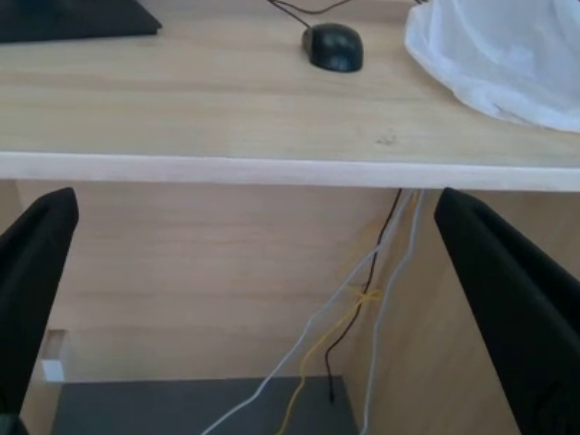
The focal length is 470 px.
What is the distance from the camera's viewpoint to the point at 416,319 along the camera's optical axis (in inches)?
35.88

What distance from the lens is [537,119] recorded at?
1.279 ft

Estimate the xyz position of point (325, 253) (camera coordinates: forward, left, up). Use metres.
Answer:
(0.990, -0.071, -0.079)

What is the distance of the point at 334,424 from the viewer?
115.2 centimetres

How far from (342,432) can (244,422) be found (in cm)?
24.0

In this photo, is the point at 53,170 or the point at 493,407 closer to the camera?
the point at 53,170

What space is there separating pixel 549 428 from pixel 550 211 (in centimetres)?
60.2

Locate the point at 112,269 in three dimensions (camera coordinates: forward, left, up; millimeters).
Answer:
(924, 368, -110)

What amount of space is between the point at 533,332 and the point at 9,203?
788 mm

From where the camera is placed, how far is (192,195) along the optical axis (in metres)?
0.844

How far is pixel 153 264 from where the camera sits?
36.67 inches

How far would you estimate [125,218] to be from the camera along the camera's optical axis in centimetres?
84.3

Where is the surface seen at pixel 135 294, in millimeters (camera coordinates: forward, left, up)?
(982, 339, -170)

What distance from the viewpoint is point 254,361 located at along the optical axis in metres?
1.198

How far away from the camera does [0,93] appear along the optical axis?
12.69 inches

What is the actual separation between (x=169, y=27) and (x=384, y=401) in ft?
2.891

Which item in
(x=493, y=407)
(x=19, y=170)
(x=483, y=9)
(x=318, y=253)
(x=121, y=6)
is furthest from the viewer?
(x=318, y=253)

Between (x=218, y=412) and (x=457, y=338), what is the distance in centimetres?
61.6

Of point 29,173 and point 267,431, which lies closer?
point 29,173

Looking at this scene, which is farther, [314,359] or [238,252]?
[314,359]

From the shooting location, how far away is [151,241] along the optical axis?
0.891 meters

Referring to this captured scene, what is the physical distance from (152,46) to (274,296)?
0.707m

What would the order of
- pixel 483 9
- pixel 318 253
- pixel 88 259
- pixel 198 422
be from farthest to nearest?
pixel 198 422
pixel 318 253
pixel 88 259
pixel 483 9
